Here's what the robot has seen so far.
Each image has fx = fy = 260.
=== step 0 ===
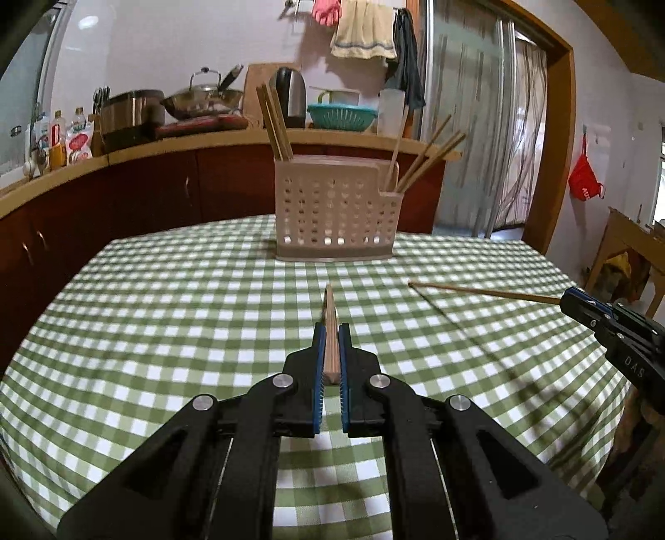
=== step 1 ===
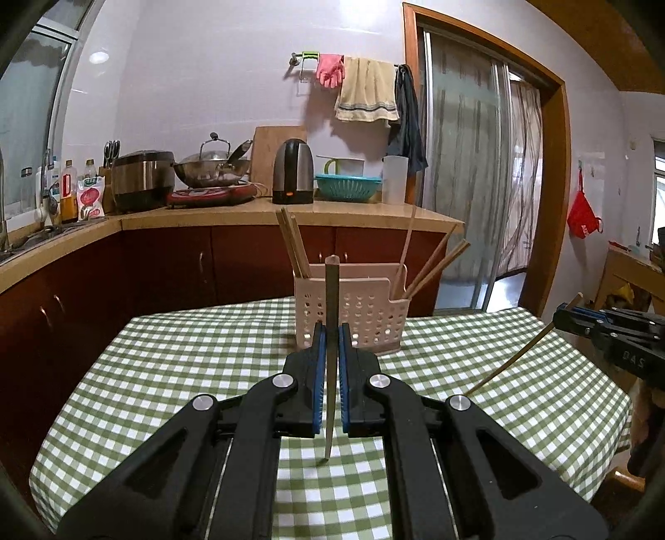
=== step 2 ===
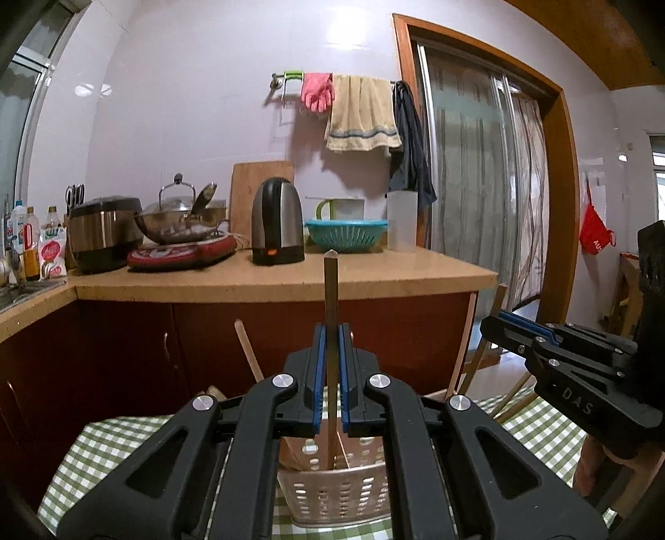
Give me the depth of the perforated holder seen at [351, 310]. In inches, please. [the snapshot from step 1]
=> 14.6
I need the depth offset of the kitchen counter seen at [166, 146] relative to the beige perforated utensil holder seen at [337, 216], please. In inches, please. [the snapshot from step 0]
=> 8.4
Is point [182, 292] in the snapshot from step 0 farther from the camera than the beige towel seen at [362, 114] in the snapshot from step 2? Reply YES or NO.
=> NO
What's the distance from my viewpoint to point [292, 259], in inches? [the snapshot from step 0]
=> 14.5
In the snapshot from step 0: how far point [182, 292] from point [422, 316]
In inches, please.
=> 11.6
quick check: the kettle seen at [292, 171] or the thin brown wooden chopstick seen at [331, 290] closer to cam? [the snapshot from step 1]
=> thin brown wooden chopstick
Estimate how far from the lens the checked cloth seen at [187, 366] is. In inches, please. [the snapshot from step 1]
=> 13.6
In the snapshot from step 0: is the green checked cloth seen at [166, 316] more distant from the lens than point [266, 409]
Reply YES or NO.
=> YES
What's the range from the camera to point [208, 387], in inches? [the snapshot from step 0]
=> 6.9
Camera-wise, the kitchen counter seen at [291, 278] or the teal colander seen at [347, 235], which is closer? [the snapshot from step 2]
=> kitchen counter
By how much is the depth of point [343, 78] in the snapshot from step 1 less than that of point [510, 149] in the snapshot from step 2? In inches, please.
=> 9.6
